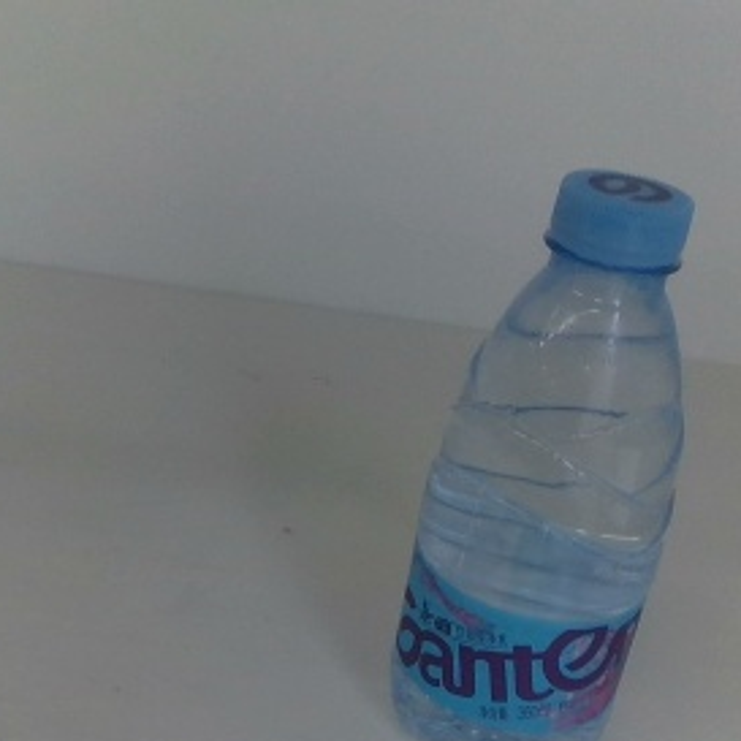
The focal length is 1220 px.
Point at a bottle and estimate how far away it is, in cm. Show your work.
Pixel: (549, 479)
Edge pixels: (444, 445), (670, 505)
Apparent size = √((670 - 444)² + (505 - 445)²) = 234 px
True size ≈ 5.8 cm
Distance from the camera = focal length × true size / apparent size = 1220 × 5.8 / 234 = 30.2 cm
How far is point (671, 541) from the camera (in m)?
0.482
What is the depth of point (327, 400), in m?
0.550
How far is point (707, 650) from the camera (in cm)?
41.9
